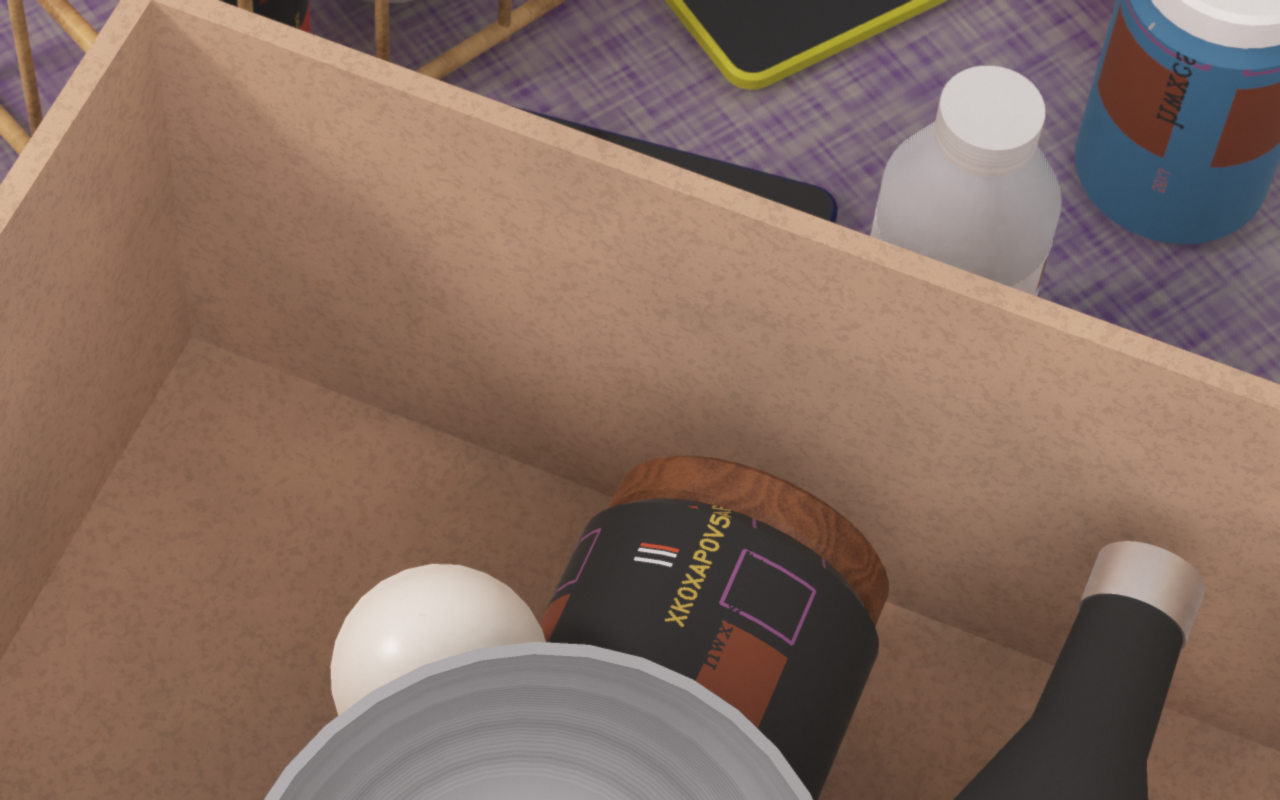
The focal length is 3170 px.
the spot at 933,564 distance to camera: 37 inches
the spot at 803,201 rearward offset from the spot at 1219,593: 6 inches
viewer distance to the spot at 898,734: 37 inches
